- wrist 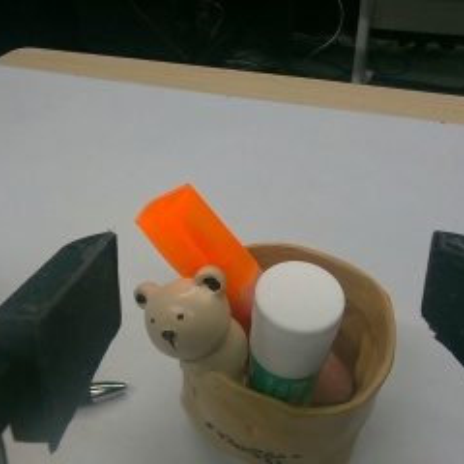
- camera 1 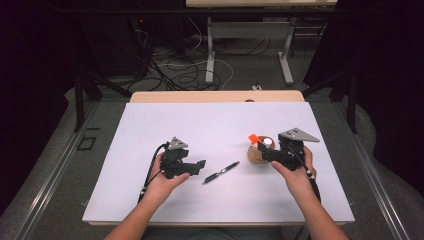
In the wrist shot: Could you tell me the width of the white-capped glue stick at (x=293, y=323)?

around 0.9 inches

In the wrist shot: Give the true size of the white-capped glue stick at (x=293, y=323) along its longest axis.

around 1.7 inches

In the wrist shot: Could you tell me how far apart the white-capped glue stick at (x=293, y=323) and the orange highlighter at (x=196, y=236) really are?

around 1.7 inches

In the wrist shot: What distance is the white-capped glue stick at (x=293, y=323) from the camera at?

around 4.4 inches

